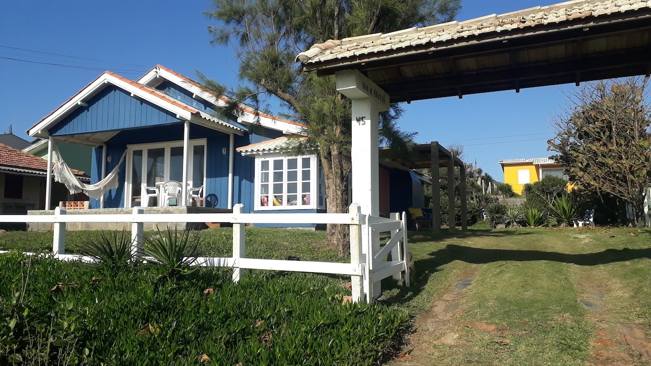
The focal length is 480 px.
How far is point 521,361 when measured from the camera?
3934mm

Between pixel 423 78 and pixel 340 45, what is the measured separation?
1453 millimetres

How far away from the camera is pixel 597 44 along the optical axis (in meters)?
6.23

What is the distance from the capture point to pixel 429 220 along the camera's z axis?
1753 centimetres

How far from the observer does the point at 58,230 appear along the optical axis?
6.93 m

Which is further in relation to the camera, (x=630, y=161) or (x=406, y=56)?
(x=630, y=161)

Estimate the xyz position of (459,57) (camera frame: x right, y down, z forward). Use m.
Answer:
(1.84, -1.71, 6.52)

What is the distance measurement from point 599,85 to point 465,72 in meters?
10.3

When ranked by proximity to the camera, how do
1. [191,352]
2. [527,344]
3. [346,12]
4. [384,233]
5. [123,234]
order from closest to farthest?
1. [191,352]
2. [527,344]
3. [123,234]
4. [346,12]
5. [384,233]

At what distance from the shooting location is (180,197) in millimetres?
14883

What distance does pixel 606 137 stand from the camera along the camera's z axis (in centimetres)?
1463

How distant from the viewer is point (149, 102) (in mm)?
14383

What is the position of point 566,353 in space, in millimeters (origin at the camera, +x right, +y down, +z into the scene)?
(2024, 1434, 4000)

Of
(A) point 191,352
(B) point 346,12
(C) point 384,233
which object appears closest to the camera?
(A) point 191,352

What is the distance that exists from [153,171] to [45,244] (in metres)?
7.33

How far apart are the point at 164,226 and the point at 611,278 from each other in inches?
415

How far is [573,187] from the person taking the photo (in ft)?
54.8

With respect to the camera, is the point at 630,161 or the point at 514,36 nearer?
the point at 514,36

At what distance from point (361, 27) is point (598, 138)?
10024 millimetres

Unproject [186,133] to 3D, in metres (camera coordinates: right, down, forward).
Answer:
(-3.93, -1.42, 13.52)

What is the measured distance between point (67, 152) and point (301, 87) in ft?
67.2

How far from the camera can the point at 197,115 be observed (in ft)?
44.4

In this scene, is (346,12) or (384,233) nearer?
(346,12)
